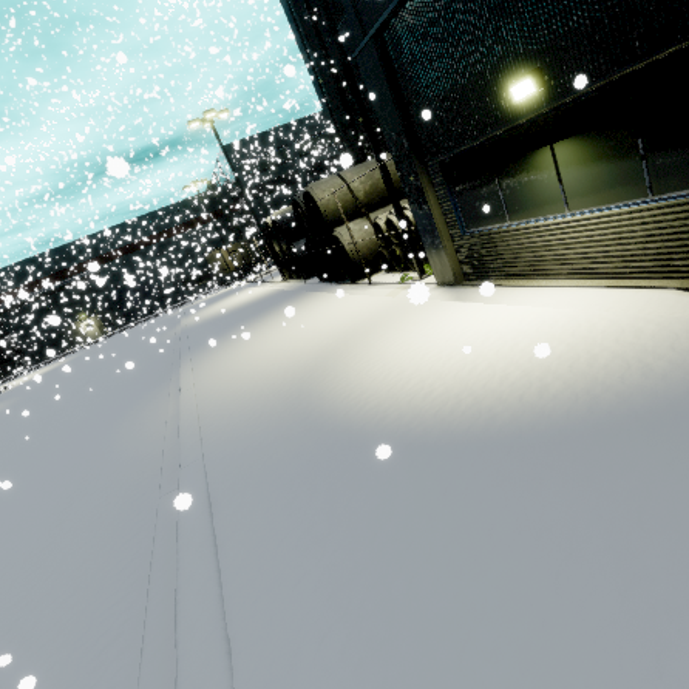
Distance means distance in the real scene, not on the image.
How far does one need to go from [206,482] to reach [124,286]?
65.0 meters

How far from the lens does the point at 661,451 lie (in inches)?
121

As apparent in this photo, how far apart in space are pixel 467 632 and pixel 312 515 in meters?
2.00

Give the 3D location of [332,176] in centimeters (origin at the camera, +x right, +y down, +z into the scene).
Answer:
(-32, -604, 1884)

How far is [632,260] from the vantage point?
6570 mm

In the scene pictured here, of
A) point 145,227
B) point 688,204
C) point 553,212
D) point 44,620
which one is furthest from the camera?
point 145,227

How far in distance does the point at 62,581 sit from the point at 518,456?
5308mm

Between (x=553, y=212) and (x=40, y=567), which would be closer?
(x=40, y=567)

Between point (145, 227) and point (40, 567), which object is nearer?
point (40, 567)

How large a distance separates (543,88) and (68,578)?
335 inches

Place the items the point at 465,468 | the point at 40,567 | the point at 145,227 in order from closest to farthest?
the point at 465,468, the point at 40,567, the point at 145,227

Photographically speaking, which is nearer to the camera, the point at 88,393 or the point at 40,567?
the point at 40,567

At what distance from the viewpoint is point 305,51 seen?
33.0 m

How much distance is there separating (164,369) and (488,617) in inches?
674

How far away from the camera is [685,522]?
2.47m

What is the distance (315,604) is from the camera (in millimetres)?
3166

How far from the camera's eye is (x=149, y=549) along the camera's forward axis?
5578 mm

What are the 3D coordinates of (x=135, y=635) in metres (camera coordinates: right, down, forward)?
(-1.75, 2.47, 4.17)

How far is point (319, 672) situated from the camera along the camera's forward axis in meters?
2.63

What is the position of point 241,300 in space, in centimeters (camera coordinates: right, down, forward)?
(-575, -239, 2952)

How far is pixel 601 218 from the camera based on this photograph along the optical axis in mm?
6786

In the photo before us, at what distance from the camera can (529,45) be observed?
6.79 meters

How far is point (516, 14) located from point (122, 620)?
8400 millimetres
